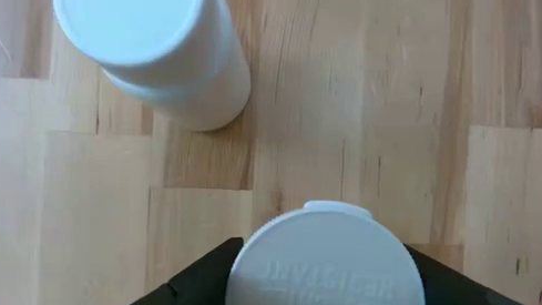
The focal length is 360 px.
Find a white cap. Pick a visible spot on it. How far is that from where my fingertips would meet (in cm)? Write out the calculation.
Where the fingertips would meet: at (320, 260), depth ≈ 11.0 cm
White cap: at (325, 298), depth ≈ 8.0 cm
Forward = object depth - fingertip depth = 8.0 - 11.0 = -3.0 cm
Right of the fingertips ≈ -0.2 cm
Down from the fingertips ≈ 0.4 cm
Distance = sqrt(forward^2 + right^2 + down^2) = sqrt((-3.0)^2 + (-0.2)^2 + 0.4^2) = 3.0 cm
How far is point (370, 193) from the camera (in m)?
0.148
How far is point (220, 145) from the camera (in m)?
0.150
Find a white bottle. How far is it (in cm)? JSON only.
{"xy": [157, 38], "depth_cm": 8.0}
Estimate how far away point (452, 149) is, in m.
0.147
